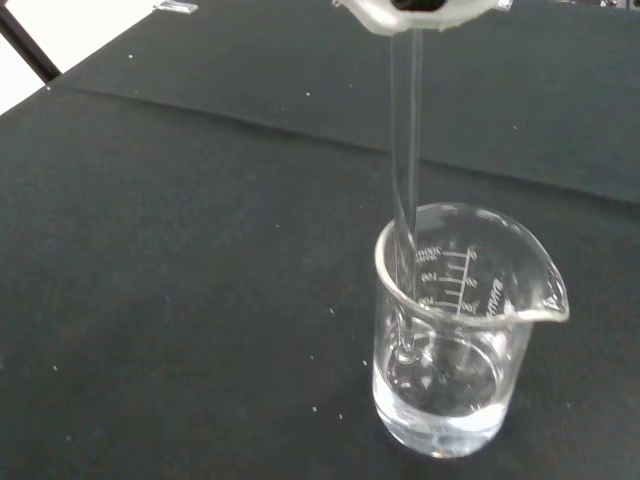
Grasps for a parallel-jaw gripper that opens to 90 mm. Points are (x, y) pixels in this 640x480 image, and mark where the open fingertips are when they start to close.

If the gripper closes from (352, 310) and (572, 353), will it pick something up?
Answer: Yes

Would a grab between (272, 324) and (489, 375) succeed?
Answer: No

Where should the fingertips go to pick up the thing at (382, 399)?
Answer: [[357, 288], [574, 331]]

